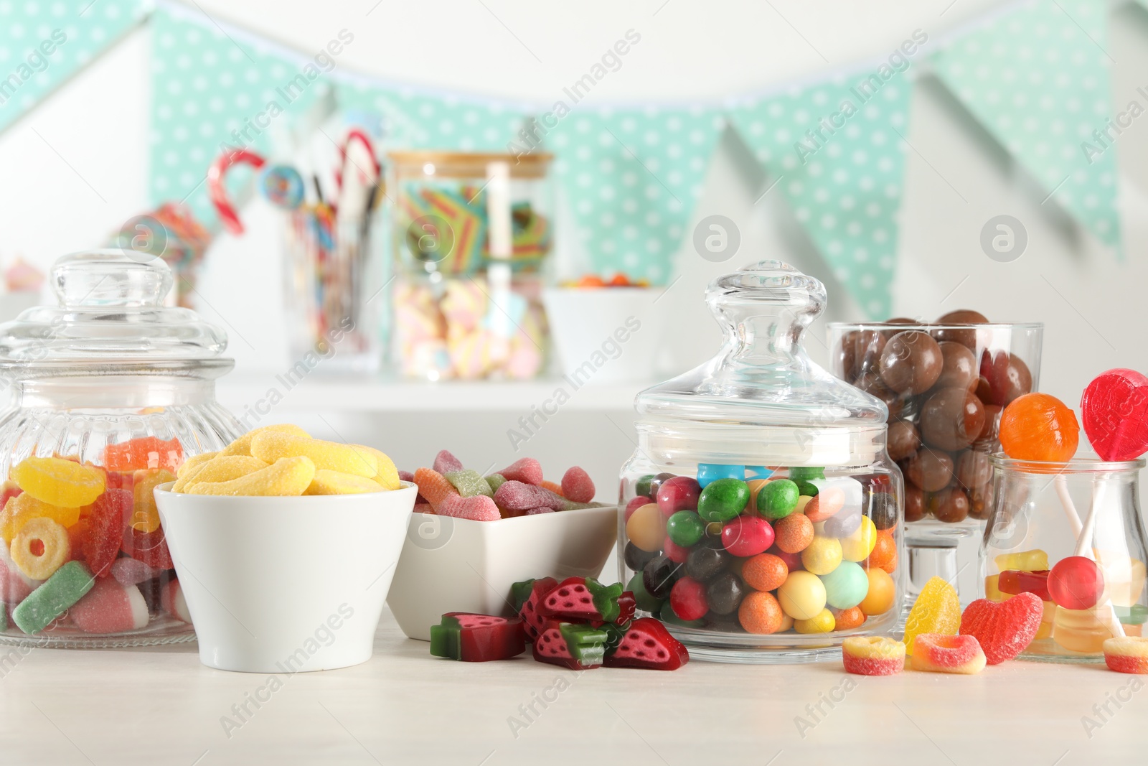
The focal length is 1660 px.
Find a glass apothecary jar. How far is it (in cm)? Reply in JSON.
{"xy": [763, 492], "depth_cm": 68.9}
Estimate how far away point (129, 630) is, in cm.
73.4
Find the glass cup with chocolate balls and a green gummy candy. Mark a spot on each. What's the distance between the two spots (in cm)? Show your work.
Glass cup with chocolate balls: at (941, 416), depth ≈ 77.8 cm
Green gummy candy: at (53, 597), depth ≈ 72.4 cm
Gap across the image ≈ 40.8 cm
Depth gap = 77.8 - 72.4 = 5.4 cm
Total distance = √(gap across the image² + depth gap²) = √(40.8² + 5.4²) = 41.2 cm
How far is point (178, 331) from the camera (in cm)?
76.7
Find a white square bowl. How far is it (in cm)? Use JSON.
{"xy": [491, 561], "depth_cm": 73.6}
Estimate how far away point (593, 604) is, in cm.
69.9
